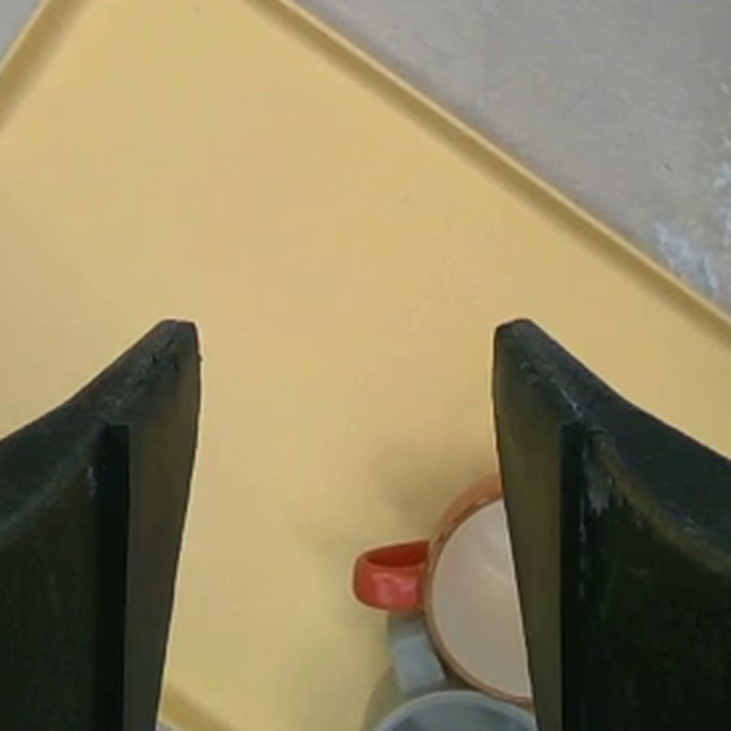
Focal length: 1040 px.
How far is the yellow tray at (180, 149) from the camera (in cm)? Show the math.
Real span: about 19.9 cm
Opposite edges: (171, 635), (512, 162)
Span in pixels = sqrt((512 - 171)^2 + (635 - 162)^2) = 583 px
Distance from the camera = focal length * real span / span in pixels = 1040 * 19.9 / 583 = 35.5 cm
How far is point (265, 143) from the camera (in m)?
0.342
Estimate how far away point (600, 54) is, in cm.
33.7
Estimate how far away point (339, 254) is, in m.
0.344
